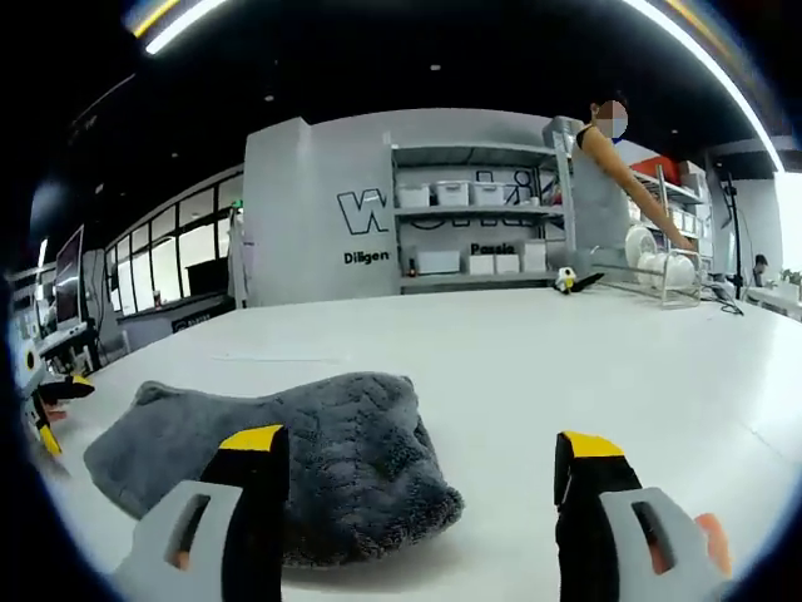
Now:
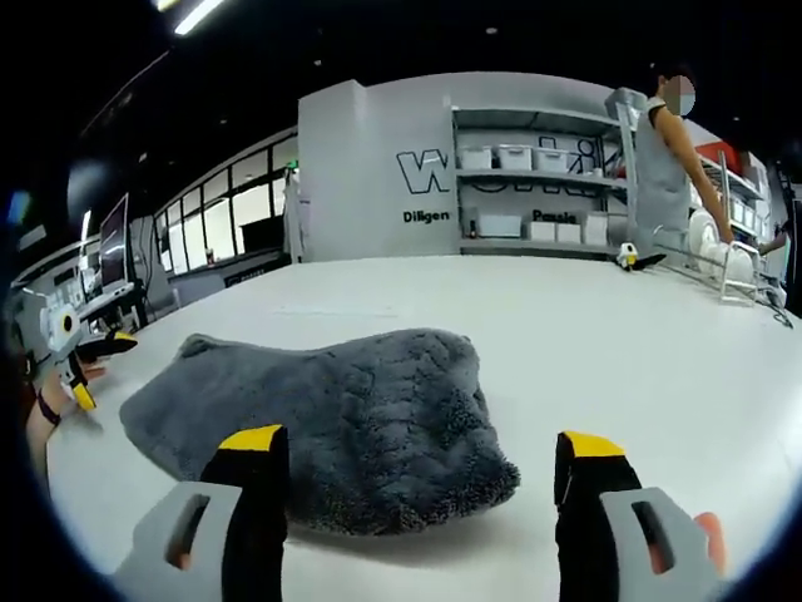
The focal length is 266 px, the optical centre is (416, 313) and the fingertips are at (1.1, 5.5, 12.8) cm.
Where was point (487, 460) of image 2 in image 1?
[429, 487]
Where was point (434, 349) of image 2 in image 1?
[372, 390]
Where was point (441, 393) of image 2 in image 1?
[382, 431]
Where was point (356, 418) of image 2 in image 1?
[306, 459]
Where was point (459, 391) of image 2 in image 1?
[397, 428]
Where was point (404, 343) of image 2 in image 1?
[344, 386]
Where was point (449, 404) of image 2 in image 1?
[390, 441]
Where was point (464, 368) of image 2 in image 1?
[402, 406]
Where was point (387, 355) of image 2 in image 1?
[329, 399]
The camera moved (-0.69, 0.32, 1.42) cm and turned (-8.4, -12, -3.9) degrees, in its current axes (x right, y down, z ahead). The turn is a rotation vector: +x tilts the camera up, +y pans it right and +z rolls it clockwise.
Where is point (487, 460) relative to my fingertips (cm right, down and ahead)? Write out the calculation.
Match in image 1: (429, 487)
Lens distortion: too large to triangulate
Depth by eye ≈ 9.4 cm
Right of the camera ≈ 2.9 cm
Down from the camera ≈ 6.0 cm
From the fingertips = (right, down, depth) − fingertips = (2.9, 6.0, 9.4) − (1.1, 5.5, 12.8) = (1.8, 0.5, -3.4) cm
If I closed now, would that point be between the fingertips? maybe
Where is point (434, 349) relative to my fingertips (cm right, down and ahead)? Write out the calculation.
Match in image 1: (372, 390)
Lens distortion: small
With the camera's turn undone = (372, 390) rotated by (8.4, 12, 3.9) degrees = (425, 347)
Shift in x = 425 − 434 = -9 px, too small to triangulate
Depth by eye ≈ 19.1 cm
Right of the camera = (x − centre x) × depth / focal length = (434 − 416) × 19.1 / 266 = 1.3 cm
Down from the camera = (y − centre y) × depth / focal length = (349 − 313) × 19.1 / 266 = 2.6 cm
From the fingertips = (right, down, depth) − fingertips = (1.3, 2.6, 19.1) − (1.1, 5.5, 12.8) = (0.2, -2.9, 6.3) cm
If I closed now, would that point be between the fingertips? no
